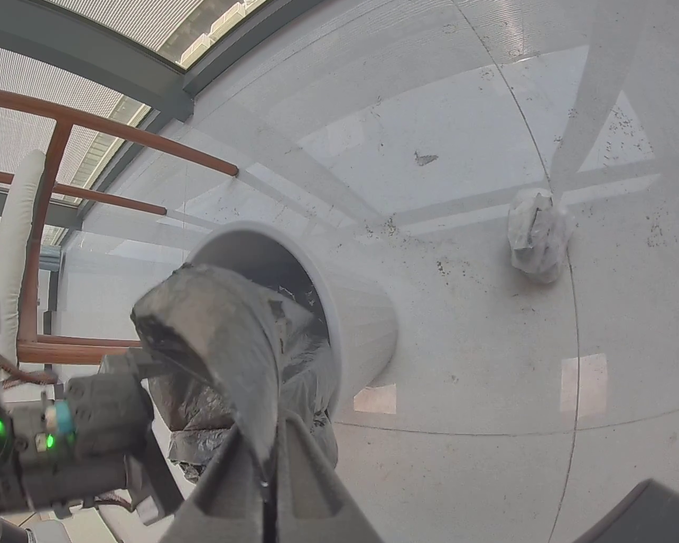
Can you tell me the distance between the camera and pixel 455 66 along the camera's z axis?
1.188 feet

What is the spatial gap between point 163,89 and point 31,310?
68.4cm

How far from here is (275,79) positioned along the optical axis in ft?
1.693

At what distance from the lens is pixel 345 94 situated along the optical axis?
0.442m

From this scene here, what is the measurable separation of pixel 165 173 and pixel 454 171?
2.662ft

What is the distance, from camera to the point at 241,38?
1.795ft

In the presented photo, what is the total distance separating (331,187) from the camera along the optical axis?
447mm

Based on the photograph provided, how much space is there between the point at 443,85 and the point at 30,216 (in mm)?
618

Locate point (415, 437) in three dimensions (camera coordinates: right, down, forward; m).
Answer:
(0.122, 0.243, 0.376)

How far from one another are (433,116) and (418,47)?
0.461 ft

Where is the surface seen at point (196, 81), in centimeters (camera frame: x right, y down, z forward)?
(-39.8, -57.9, 64.1)

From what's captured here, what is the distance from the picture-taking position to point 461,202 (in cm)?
36.4

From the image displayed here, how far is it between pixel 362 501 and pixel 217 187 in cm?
69.4

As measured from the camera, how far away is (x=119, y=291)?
2.707ft

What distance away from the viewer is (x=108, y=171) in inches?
37.89

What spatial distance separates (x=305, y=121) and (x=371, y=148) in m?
0.151

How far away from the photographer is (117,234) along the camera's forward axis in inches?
35.27

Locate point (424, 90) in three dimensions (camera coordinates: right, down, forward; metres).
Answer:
(0.143, -0.276, 0.384)
